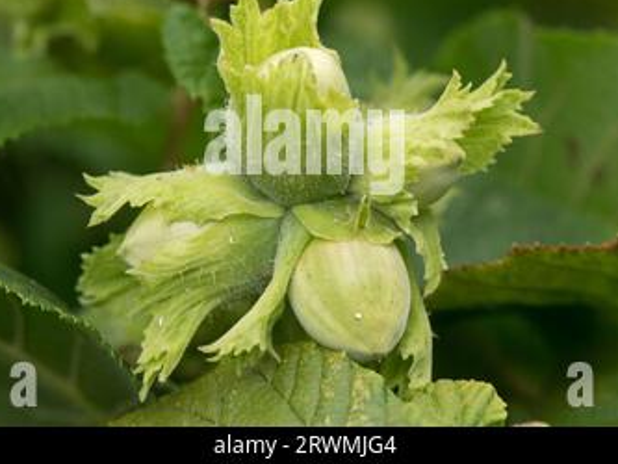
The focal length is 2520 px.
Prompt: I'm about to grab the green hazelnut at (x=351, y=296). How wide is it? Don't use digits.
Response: sixteen millimetres

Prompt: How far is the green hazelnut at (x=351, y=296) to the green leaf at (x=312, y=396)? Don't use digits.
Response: eighteen millimetres

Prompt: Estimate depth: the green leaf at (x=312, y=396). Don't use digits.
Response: three hundred forty millimetres

